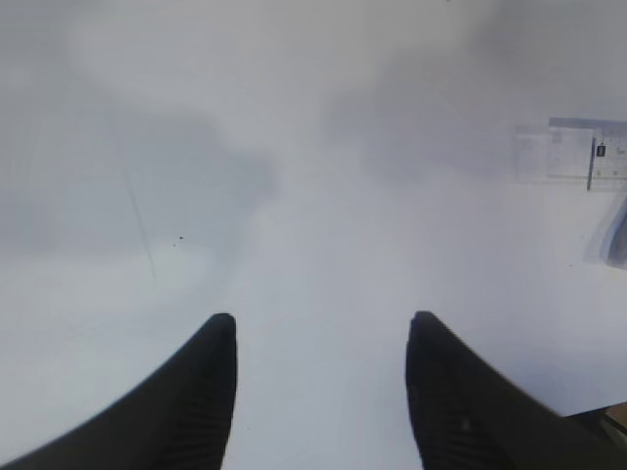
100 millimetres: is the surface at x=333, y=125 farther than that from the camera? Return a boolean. True
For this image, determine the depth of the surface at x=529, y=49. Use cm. The camera is 24.4 centimetres from the surface at x=529, y=49.
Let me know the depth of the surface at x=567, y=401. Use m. About 0.269 metres.
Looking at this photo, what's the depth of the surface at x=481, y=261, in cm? Around 25.3 centimetres.
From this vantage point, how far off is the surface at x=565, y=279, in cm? Maybe 26.0 centimetres.
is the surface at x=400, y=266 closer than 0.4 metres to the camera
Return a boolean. True
